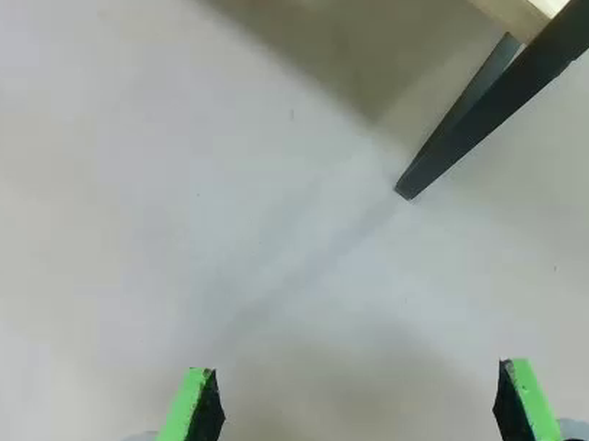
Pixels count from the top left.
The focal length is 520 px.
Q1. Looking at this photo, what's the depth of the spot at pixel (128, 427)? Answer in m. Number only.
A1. 0.240

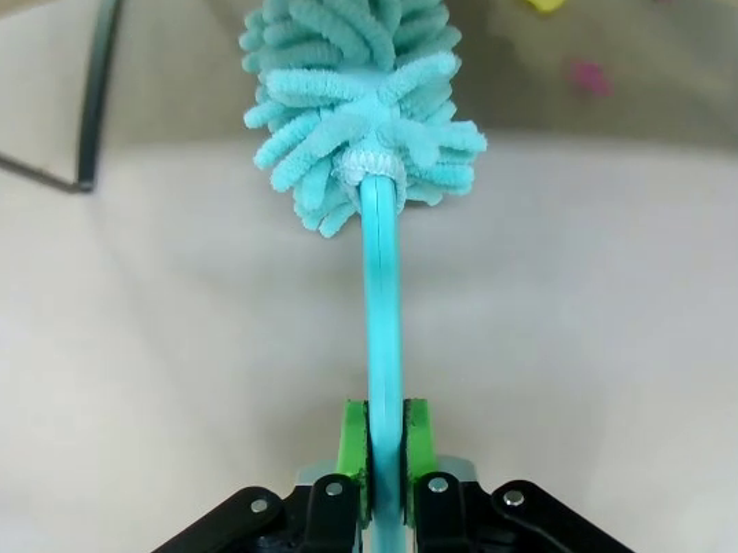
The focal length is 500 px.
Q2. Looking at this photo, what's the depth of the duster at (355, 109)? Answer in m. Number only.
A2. 0.137

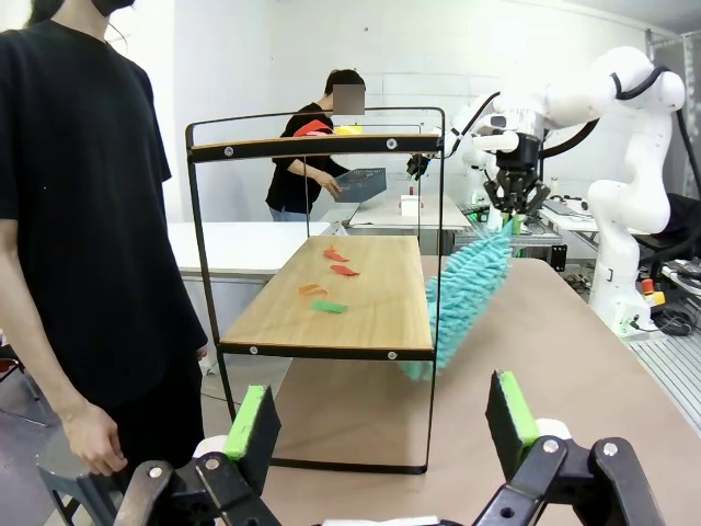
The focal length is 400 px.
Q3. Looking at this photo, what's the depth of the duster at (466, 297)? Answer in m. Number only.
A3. 0.542

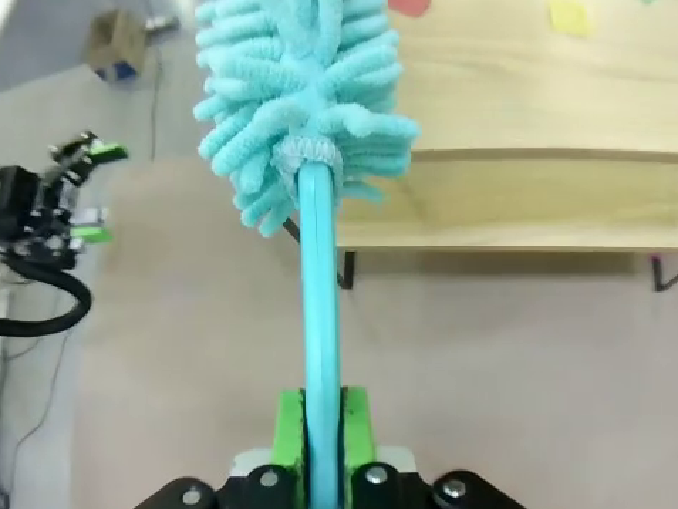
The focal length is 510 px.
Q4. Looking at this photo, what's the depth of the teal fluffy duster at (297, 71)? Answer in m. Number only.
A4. 0.138

